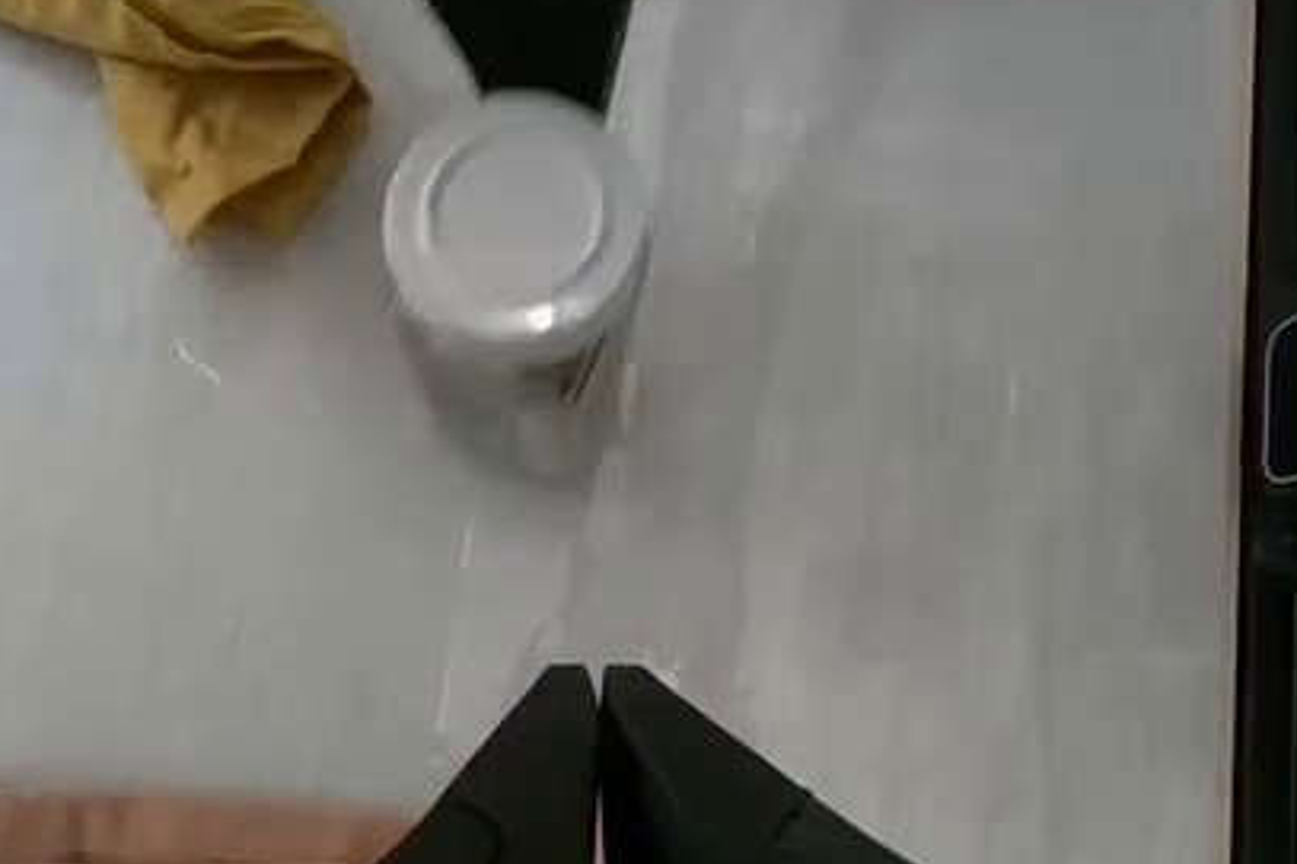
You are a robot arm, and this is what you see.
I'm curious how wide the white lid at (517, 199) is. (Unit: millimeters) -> approximately 44 millimetres
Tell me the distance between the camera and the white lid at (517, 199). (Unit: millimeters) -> approximately 175 millimetres
